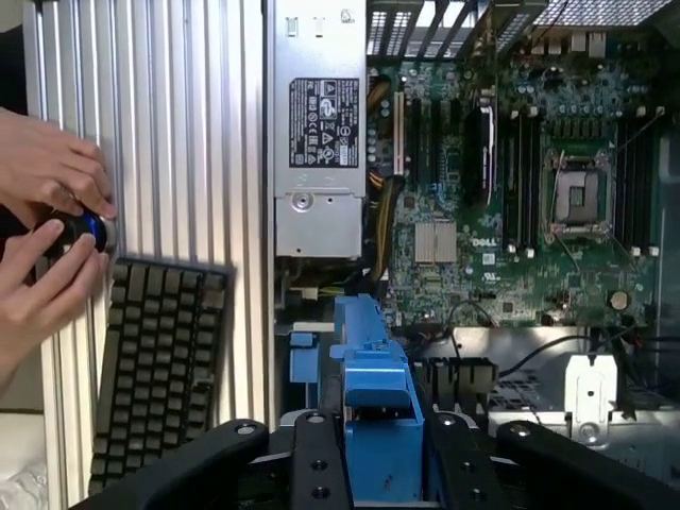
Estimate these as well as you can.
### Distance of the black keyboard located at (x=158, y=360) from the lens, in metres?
0.450m

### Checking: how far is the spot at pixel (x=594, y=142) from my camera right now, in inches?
17.8in

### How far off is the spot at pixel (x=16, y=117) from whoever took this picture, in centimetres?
44.0cm

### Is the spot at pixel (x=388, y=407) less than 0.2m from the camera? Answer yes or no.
yes

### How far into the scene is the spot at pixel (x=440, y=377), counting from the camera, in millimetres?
389mm

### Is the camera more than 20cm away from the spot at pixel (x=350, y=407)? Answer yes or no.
no

